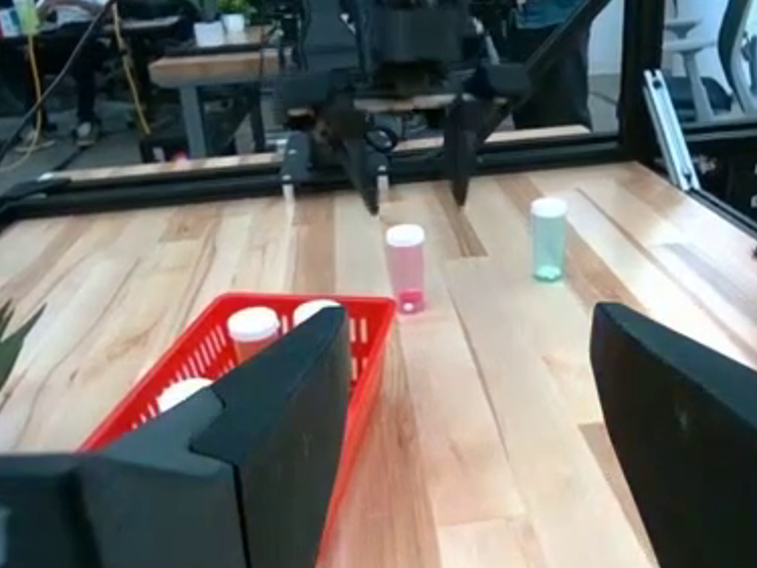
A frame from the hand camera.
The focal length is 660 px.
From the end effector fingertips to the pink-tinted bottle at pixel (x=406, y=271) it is 36.7 centimetres.
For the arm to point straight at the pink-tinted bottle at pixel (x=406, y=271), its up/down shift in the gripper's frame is 14.0 centimetres down.
